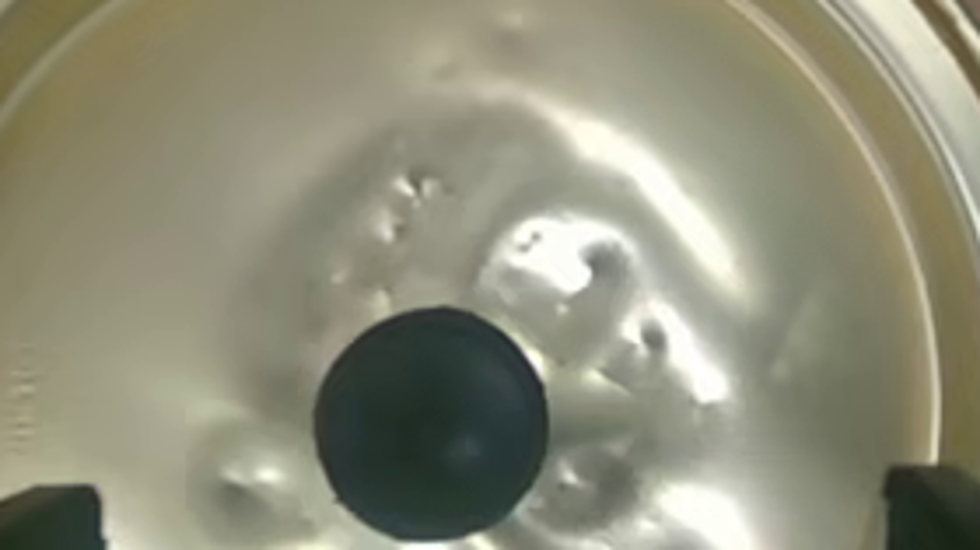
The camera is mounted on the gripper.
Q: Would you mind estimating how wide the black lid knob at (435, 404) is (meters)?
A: 0.025 meters.
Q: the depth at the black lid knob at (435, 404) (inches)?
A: 5.6 inches.
